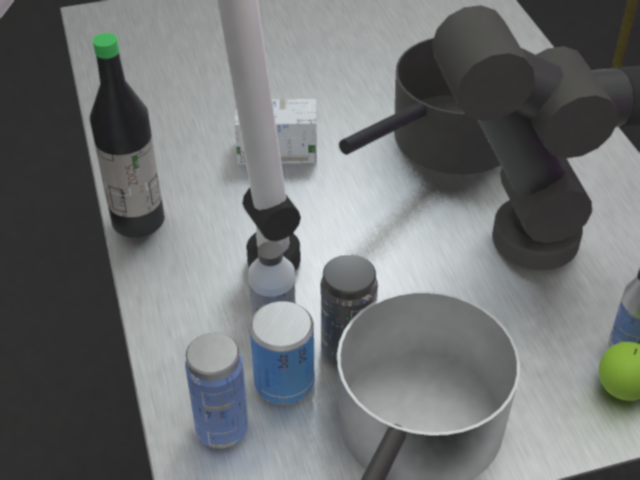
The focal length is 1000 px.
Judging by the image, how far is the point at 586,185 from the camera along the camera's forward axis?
4.818 ft

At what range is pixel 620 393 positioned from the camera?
1.166 m

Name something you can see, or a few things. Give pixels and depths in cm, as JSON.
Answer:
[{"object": "jar", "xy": [344, 297], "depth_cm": 114.2}, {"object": "bottle", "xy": [271, 277], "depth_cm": 120.2}]

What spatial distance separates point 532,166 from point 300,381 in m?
0.391

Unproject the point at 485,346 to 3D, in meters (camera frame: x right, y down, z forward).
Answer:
(0.195, 0.125, 1.173)

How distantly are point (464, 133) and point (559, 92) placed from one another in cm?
29.9

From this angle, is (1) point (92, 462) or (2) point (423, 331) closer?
(2) point (423, 331)

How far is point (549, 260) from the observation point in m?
1.330

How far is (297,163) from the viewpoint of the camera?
1.507 m

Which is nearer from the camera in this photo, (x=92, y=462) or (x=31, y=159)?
(x=92, y=462)

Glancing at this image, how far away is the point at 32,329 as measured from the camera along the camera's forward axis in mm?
2359

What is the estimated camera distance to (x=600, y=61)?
3122 millimetres

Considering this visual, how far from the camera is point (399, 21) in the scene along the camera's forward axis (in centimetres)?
178.2

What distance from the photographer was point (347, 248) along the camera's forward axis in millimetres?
1379

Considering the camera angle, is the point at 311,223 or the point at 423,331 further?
the point at 311,223

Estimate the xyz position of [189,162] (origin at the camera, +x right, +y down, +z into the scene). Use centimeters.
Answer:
(-19.8, -11.7, 151.0)

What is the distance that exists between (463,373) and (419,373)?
0.054 meters

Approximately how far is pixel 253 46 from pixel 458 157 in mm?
479
